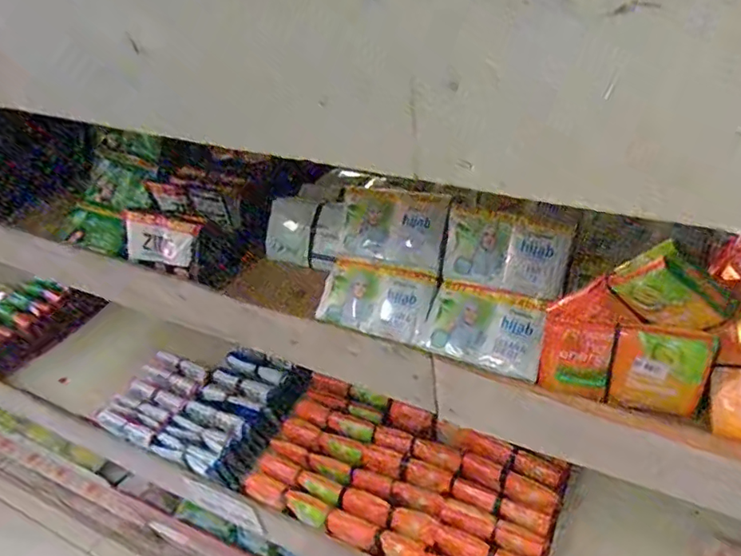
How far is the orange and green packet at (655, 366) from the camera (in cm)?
33.5
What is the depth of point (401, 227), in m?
0.411
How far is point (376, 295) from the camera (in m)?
0.408
